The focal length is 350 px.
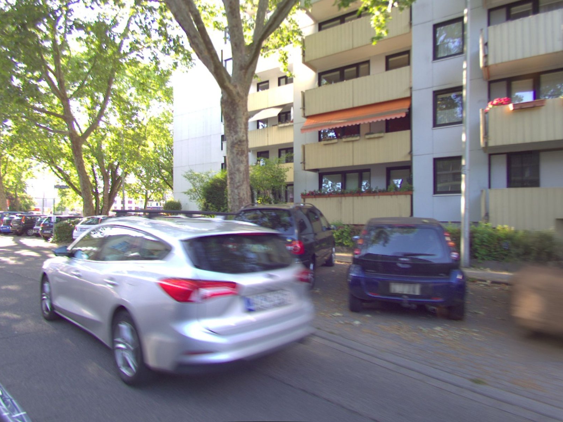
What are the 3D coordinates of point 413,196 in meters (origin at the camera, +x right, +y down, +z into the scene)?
(5.78, -0.61, 15.57)

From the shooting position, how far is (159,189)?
221 ft

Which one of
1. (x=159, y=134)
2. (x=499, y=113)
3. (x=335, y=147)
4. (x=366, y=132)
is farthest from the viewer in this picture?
(x=159, y=134)

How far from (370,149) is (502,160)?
5151 millimetres

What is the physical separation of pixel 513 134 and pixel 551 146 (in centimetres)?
417

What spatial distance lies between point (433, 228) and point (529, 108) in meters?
9.26

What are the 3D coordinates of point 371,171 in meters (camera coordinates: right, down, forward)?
(4.57, -1.98, 18.10)

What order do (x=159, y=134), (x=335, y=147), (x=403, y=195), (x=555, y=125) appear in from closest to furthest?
(x=555, y=125), (x=403, y=195), (x=335, y=147), (x=159, y=134)

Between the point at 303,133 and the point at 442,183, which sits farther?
the point at 303,133

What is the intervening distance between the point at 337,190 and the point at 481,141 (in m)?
6.15

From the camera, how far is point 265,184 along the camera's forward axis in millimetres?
19057

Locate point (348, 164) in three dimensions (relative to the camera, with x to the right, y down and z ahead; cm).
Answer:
(358, -241, 1877)

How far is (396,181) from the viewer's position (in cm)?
1572

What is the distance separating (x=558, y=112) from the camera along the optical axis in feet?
37.3

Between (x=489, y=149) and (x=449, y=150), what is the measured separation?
1.41m

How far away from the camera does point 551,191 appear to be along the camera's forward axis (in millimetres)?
11492

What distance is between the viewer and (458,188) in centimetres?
1447

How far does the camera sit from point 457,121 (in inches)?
568

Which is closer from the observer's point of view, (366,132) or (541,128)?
(541,128)

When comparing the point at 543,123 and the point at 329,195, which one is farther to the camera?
the point at 329,195

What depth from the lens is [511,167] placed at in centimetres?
1358

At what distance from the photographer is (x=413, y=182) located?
1536 centimetres

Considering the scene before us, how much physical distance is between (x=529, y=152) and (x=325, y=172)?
9.28 metres
